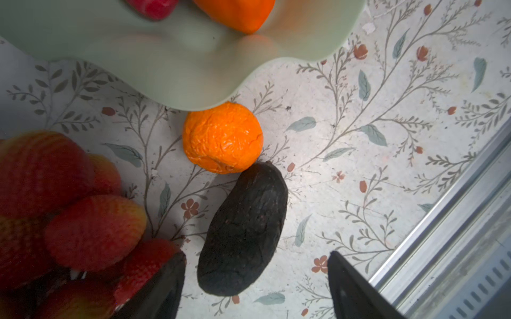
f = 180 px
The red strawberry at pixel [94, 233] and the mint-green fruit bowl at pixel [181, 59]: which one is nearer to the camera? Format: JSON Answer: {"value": "red strawberry"}
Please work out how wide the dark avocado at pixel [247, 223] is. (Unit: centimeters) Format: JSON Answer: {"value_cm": 4.6}
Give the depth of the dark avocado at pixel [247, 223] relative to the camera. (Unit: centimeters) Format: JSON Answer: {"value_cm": 11.2}
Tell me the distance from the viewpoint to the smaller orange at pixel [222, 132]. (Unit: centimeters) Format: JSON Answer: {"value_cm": 9.9}
